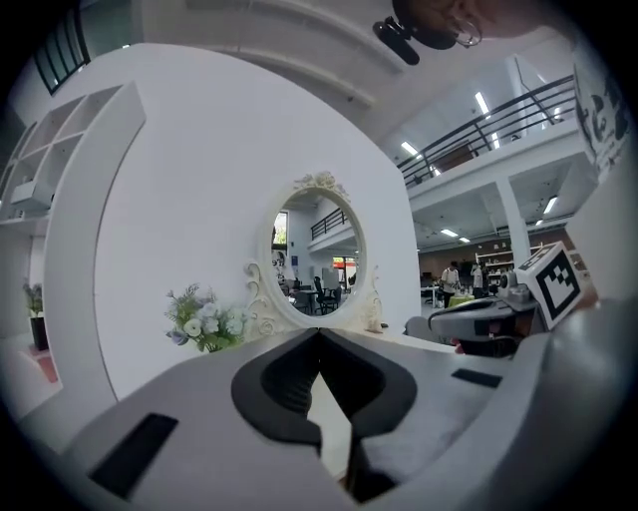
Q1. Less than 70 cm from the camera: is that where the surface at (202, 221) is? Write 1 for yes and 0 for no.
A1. 1

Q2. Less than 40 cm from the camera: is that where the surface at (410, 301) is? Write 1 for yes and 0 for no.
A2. 0

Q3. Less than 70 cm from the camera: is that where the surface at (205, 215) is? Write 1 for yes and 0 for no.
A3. 1

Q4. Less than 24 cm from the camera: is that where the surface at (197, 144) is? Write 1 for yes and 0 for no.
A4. 0

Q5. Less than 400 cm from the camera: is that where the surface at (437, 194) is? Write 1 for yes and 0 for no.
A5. 1

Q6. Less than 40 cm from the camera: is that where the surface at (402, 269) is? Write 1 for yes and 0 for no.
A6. 0

